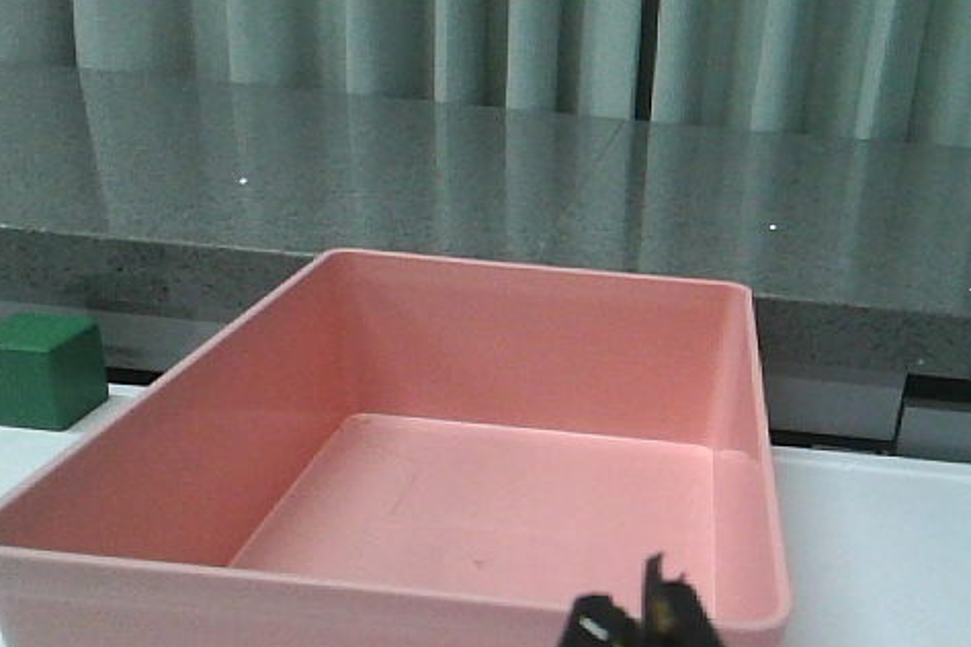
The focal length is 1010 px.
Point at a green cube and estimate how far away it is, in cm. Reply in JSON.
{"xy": [35, 363], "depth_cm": 54.7}
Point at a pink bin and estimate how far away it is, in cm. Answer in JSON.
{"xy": [281, 594], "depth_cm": 28.3}
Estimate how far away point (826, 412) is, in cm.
60.4
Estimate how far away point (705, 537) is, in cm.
50.2
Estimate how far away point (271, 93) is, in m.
1.076
